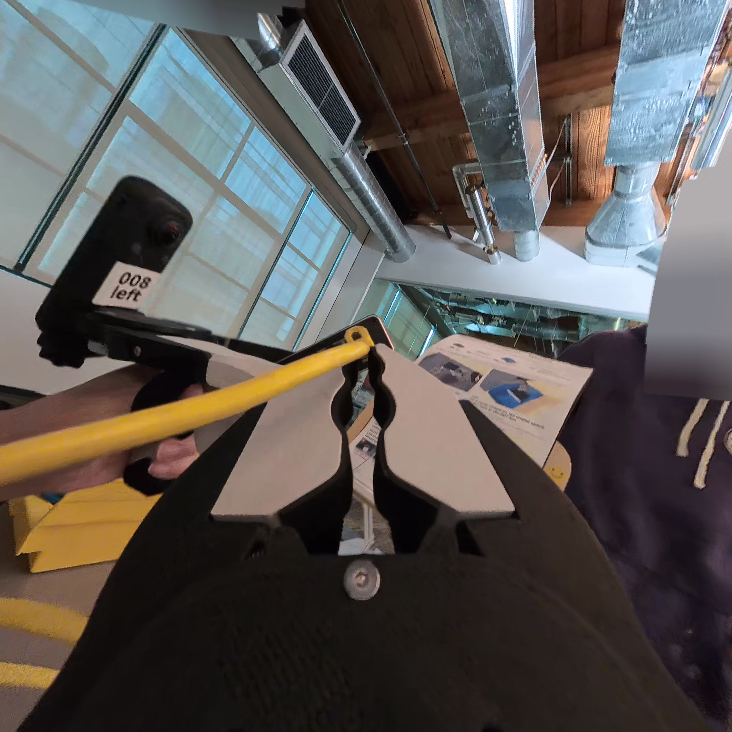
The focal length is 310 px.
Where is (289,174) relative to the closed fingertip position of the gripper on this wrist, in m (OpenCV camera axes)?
(-0.776, -1.957, 2.996)

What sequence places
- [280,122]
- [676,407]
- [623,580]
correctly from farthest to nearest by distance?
[280,122], [676,407], [623,580]

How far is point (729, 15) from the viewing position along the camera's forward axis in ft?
4.085

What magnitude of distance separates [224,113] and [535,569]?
3522 millimetres

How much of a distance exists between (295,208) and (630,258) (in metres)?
3.065

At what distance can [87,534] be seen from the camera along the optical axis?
11.96 inches

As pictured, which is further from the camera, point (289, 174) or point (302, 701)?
point (289, 174)

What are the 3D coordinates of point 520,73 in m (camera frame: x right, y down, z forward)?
(0.780, -1.481, 1.552)

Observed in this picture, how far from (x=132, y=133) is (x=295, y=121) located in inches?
45.68

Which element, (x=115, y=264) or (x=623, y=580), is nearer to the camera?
(x=115, y=264)

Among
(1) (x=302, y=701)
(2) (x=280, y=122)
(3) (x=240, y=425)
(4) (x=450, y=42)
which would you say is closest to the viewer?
(1) (x=302, y=701)

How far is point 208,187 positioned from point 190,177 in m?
0.147

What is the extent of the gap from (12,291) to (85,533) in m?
2.614

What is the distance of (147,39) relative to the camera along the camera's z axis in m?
2.119

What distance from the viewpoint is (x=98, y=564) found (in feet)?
1.061

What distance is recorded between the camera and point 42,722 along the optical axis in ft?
0.131

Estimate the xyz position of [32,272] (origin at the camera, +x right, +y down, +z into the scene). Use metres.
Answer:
(-2.188, -0.612, 2.017)

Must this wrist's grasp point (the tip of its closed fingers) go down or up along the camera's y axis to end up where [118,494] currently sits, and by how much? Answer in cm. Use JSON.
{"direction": "down", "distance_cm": 13.6}

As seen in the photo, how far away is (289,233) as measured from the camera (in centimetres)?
333.4

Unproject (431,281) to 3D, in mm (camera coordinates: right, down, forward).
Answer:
(735, -944, 3433)

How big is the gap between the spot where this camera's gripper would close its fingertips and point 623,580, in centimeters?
58.2

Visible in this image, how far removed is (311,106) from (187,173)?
1158mm

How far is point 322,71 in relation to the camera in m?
2.108

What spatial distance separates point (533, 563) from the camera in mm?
56

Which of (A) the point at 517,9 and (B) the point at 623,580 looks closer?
(B) the point at 623,580

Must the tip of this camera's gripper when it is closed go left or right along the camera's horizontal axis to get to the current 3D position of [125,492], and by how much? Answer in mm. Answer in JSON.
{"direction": "left", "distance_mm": 243}

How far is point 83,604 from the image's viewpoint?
0.279 m
